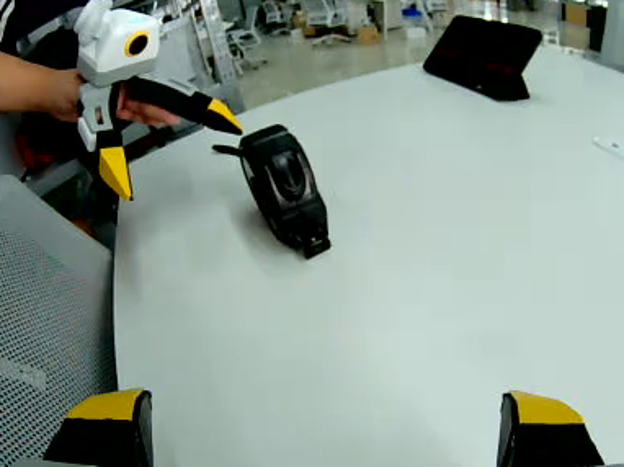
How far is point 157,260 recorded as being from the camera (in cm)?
31.1

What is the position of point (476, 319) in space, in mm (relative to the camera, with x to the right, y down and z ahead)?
(106, 57, 203)

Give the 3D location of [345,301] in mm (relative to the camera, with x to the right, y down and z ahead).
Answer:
(23, 47, 238)

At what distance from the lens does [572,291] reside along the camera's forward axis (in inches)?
7.72

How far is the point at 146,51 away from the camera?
27.3 cm

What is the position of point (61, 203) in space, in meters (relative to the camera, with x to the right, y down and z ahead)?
(-0.945, -0.107, 1.052)

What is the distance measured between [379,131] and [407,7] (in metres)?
4.843

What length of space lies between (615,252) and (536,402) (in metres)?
0.223

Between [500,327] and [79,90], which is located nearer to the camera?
[500,327]

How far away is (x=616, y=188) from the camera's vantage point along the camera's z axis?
0.858 feet

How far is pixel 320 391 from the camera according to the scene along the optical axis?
7.46 inches

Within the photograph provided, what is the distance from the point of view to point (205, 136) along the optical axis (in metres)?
0.528

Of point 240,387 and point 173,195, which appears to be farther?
point 173,195

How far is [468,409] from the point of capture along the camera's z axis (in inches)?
6.34

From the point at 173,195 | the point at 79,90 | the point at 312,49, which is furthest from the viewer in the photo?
the point at 312,49

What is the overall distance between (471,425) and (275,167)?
0.703 feet

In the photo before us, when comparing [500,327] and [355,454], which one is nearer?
[355,454]

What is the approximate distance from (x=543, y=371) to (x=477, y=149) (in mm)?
268

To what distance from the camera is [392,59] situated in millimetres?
3029

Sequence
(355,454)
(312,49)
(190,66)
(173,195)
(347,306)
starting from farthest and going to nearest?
(312,49), (190,66), (173,195), (347,306), (355,454)

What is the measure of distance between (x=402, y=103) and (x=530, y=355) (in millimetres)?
413

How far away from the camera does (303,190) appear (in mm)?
258

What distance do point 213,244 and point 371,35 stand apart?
4.237 m
